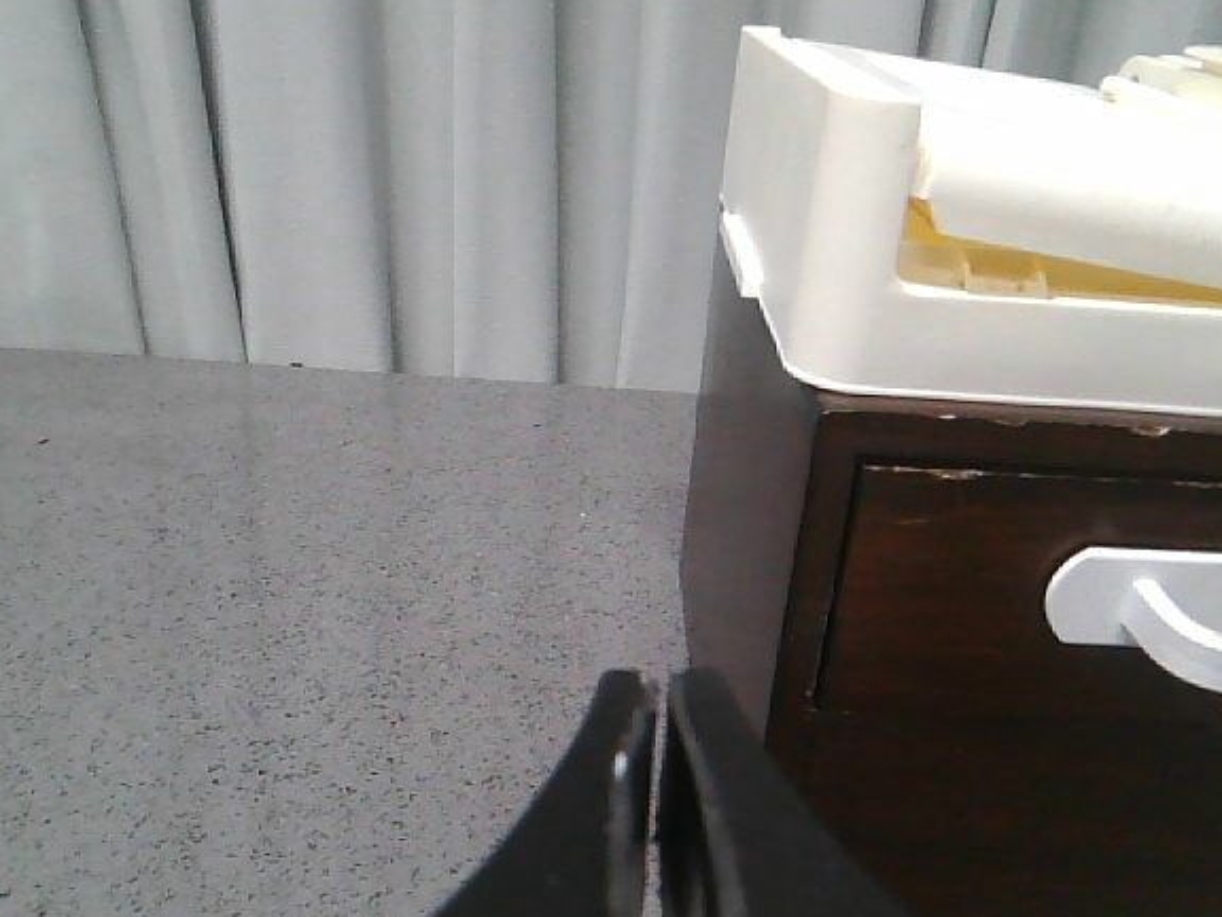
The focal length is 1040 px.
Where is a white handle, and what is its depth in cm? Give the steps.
Pixel: (1112, 597)
Endpoints: (1191, 681), (1197, 552)
Size in pixels = sqrt((1197 - 1191)^2 + (681 - 552)^2) = 129 px
True size ≈ 3.5 cm
Distance = focal length * true size / size in pixels = 1040 * 3.5 / 129 = 28.2 cm
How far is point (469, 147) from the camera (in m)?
0.71
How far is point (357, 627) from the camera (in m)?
0.51
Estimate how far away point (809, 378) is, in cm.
27.3
